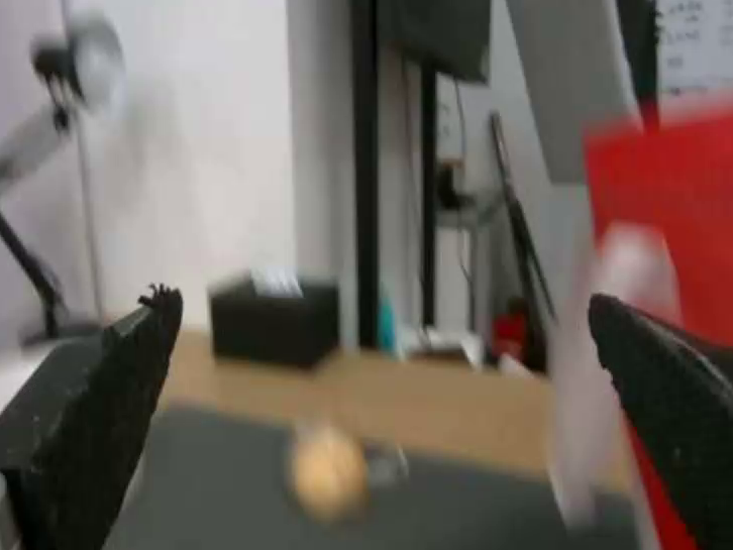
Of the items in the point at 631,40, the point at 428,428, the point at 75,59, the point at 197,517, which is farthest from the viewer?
the point at 631,40

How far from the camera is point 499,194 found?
2.607m

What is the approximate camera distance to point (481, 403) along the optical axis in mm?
712

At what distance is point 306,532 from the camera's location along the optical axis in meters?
0.475

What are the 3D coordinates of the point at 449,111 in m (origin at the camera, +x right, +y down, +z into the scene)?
(0.412, -0.608, 2.485)

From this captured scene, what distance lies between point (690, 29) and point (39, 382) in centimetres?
283.1

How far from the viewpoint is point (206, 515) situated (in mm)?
499

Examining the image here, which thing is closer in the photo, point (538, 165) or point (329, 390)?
point (329, 390)

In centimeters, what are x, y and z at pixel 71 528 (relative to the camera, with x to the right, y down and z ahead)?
(-4.7, 3.0, 7.5)

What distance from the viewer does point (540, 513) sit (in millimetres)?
494

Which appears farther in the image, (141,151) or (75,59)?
(141,151)

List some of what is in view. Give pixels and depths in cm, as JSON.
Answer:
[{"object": "bag", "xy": [720, 246], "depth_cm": 19.0}]

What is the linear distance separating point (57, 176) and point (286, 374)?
667 millimetres

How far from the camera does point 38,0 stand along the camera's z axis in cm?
114.9

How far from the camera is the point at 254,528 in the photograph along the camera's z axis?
0.482 metres

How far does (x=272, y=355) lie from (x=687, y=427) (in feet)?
2.500

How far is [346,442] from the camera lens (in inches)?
19.90

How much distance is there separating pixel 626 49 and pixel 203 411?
4.786 ft
